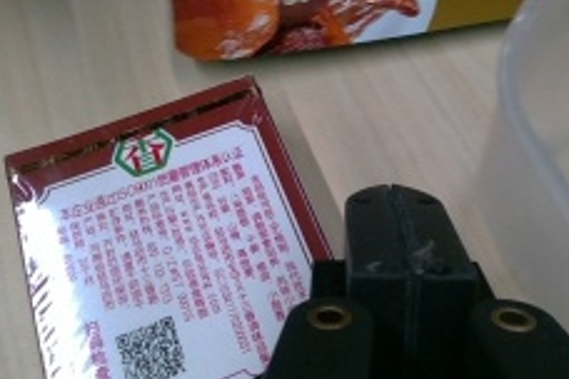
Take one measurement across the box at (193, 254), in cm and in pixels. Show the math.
Physical size ≈ 5.8 cm
Edges: (33, 308), (310, 215)
Apparent size = √((310 − 33)² + (308 − 215)²) = 292 px
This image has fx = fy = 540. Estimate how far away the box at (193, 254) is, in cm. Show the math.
Distance from the camera = focal length × physical size / apparent size = 540 × 5.8 / 292 = 10.7 cm
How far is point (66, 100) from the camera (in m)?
0.153
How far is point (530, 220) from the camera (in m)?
0.139
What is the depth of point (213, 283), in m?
0.108
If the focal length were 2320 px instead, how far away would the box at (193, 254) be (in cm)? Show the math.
Distance from the camera = focal length × physical size / apparent size = 2320 × 5.8 / 292 = 46.1 cm
